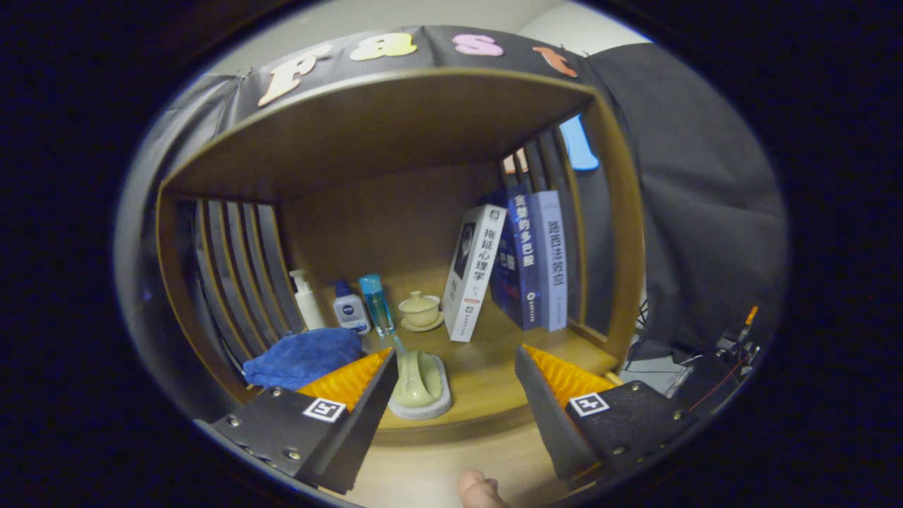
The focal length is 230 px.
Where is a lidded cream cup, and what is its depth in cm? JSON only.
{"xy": [420, 310], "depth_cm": 40.8}
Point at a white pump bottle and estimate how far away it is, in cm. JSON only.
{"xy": [307, 300], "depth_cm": 40.7}
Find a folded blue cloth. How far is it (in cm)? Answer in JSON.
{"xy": [303, 356], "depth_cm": 25.8}
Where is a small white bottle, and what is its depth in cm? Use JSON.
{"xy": [350, 308], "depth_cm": 43.0}
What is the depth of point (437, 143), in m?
0.327
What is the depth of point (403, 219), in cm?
49.5
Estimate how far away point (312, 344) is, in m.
0.297
